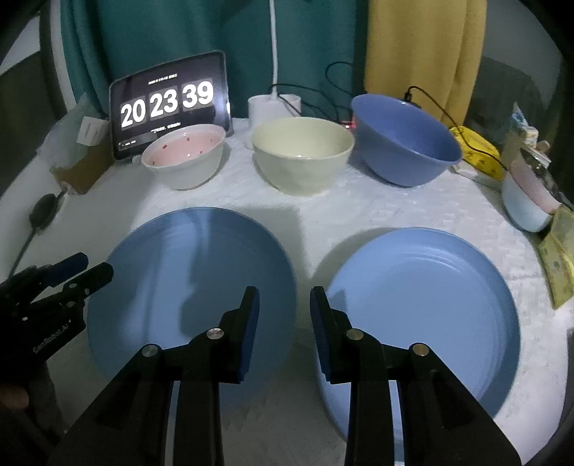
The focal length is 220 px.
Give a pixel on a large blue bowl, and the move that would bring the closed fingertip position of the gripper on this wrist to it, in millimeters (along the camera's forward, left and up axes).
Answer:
[405,140], offset (163, -193, 185)

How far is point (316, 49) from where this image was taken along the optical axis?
0.947 ft

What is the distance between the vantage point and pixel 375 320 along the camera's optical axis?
0.152m

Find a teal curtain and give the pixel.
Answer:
(172, 36)

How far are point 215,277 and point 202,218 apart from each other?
0.211 ft

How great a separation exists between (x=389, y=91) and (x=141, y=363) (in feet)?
1.504

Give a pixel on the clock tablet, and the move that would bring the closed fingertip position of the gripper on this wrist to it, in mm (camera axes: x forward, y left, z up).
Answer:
(169, 104), offset (183, 213, 273)

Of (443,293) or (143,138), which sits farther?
(143,138)

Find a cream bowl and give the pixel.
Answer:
(303,154)

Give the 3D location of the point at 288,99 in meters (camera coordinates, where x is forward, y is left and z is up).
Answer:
(0.333, -0.006, 0.232)

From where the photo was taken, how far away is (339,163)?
0.216 m

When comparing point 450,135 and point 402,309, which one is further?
point 450,135

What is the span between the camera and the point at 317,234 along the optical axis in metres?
0.223

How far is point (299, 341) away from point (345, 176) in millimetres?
222

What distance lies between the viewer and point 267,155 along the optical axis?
0.212 metres

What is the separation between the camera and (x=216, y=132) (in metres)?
0.282

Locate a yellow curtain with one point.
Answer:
(423, 47)

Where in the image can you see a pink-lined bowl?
[185, 158]

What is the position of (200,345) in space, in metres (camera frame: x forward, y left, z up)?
(0.068, 0.030, -0.040)

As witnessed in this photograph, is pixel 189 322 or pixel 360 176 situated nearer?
pixel 189 322

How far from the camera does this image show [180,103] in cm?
31.8

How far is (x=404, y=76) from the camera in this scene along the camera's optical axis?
0.882ft

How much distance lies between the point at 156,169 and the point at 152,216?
0.204ft
